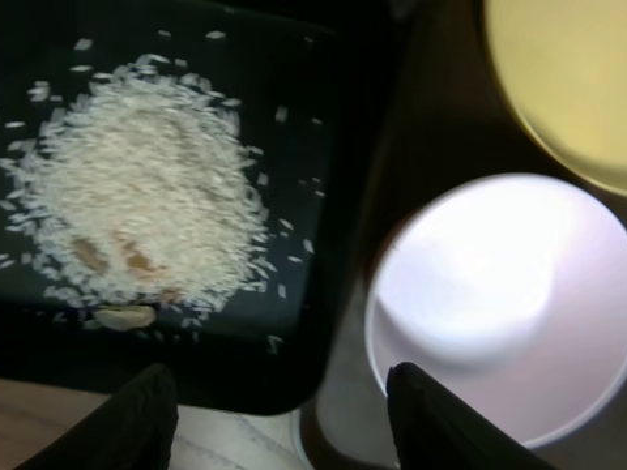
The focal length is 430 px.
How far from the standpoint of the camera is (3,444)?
21.1 centimetres

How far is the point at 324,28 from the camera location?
7.80 inches

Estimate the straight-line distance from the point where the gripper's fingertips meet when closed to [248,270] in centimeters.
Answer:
12.0

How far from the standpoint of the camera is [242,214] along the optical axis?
0.676 ft

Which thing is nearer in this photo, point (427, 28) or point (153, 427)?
point (153, 427)

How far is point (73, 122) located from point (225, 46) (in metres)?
0.079

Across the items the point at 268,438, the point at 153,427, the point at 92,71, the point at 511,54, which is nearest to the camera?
the point at 153,427

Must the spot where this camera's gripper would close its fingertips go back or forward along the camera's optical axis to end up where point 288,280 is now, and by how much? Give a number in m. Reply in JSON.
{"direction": "forward", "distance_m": 0.121}

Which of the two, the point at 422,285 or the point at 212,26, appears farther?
the point at 422,285

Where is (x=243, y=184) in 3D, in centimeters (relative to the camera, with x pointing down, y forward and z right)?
(-2.4, 20.4, -3.4)

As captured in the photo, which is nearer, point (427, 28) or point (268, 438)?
point (427, 28)

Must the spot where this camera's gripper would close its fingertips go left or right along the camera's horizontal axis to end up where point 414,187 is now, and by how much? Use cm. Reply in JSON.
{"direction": "right", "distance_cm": 5.9}

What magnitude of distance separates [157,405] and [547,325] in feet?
0.676

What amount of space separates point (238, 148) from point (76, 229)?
0.287 feet

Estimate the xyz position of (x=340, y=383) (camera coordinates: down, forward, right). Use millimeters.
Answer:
(79, 227, 14)

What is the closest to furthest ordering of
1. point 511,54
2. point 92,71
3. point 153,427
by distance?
point 153,427
point 92,71
point 511,54

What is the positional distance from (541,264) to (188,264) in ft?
0.582

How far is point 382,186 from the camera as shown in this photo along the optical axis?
0.214 meters

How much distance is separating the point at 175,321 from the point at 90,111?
0.358ft

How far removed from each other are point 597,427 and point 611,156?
5.97 inches

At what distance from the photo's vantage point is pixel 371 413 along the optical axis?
232 millimetres

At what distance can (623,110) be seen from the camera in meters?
0.223

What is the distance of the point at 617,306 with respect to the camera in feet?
0.640

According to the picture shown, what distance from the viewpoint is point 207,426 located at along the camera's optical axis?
22.6 centimetres

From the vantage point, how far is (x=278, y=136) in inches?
8.03

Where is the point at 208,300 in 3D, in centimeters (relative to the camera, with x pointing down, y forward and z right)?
(3.3, 21.1, -5.3)

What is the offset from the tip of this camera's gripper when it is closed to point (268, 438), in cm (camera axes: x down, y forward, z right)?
(7.7, 13.5, -1.6)
